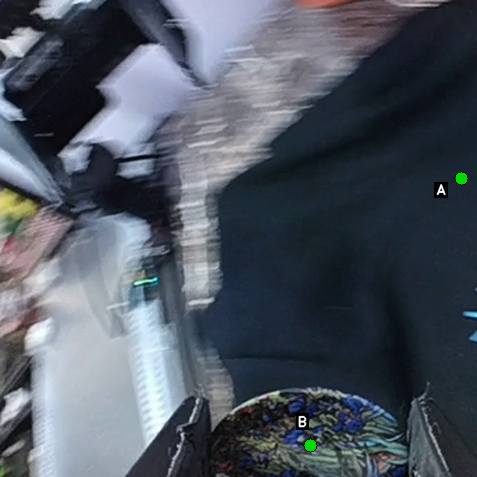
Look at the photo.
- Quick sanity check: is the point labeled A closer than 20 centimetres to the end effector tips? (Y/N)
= N
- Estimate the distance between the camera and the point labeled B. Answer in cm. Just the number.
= 8.8
